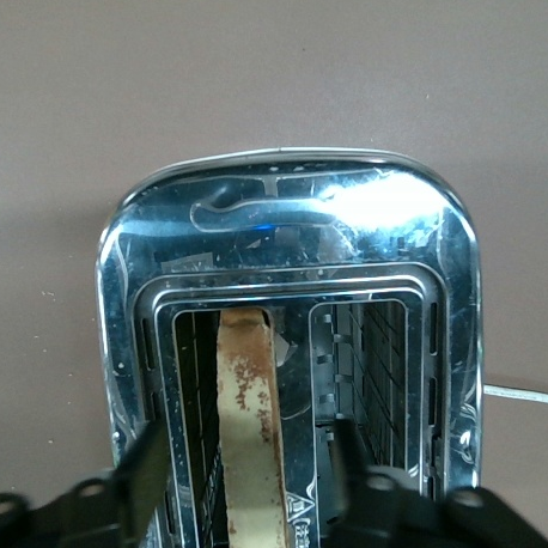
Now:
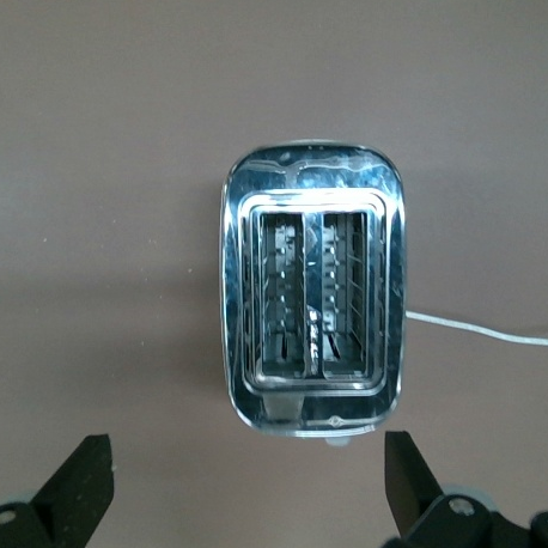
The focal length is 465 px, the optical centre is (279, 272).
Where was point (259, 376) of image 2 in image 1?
out of view
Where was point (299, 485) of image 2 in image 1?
out of view
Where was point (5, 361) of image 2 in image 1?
out of view
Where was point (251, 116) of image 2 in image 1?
[187, 86]
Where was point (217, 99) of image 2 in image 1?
[128, 60]
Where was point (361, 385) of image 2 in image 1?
out of view
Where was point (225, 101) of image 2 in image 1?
[142, 61]
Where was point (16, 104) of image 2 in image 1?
out of view
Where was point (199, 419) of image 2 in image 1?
hidden
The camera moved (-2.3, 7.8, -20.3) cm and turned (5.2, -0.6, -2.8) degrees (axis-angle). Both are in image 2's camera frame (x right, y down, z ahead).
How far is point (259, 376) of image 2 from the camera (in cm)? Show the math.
In image 1: out of view, so can't triangulate
Estimated depth: about 39.6 cm
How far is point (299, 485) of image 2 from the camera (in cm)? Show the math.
In image 1: out of view, so can't triangulate
Estimated depth: about 59.4 cm
